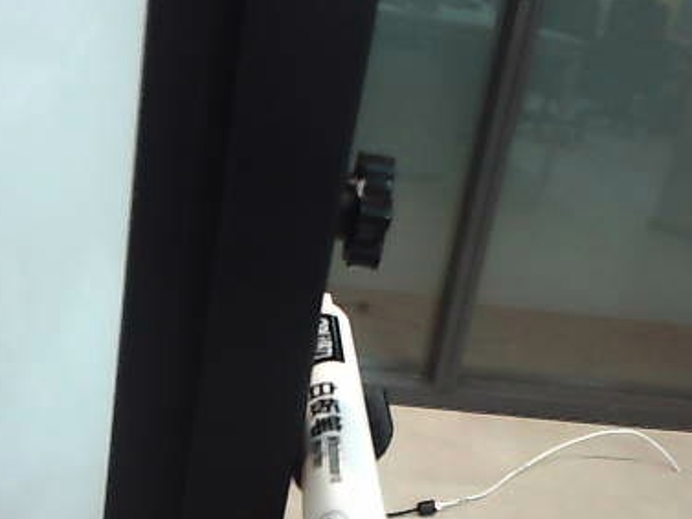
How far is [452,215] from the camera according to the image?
179.3 centimetres

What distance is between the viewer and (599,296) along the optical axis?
189.4cm

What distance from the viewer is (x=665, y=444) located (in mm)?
2035

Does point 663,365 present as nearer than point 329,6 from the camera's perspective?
No

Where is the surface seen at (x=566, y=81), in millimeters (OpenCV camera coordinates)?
(444, -358, 1705)

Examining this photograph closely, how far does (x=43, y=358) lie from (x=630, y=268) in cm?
184.8

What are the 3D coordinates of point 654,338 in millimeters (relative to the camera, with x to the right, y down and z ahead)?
(726, 186, 1946)

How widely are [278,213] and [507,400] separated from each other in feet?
6.173

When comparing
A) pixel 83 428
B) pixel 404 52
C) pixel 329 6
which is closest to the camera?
pixel 329 6

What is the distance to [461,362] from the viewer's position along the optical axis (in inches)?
74.82

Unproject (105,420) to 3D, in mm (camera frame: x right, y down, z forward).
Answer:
(-48, 33, 168)

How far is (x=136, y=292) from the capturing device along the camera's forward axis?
0.505ft

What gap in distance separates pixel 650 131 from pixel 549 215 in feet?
0.871

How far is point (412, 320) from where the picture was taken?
74.12 inches

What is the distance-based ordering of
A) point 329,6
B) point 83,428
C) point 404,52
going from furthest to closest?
point 404,52 → point 83,428 → point 329,6

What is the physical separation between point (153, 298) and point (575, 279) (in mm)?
1807

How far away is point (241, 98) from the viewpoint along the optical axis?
0.437 ft

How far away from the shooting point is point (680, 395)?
2002 mm

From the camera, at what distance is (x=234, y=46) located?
5.30 inches

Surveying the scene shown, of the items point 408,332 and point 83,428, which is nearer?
point 83,428

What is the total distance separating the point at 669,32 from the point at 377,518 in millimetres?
1742

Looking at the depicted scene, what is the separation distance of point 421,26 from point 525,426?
956mm
